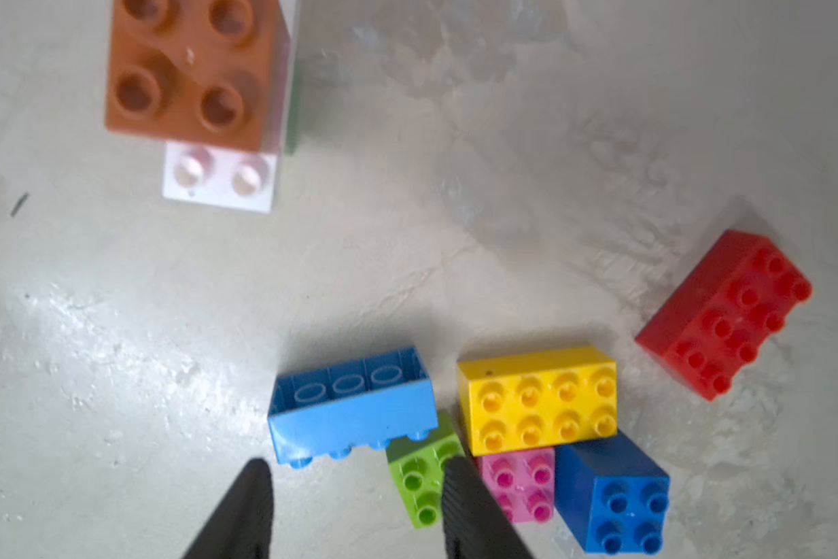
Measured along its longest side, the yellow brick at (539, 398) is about 2.6 inches.
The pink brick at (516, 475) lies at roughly 7.8 inches from the camera.
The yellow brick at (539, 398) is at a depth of 7.5 inches.
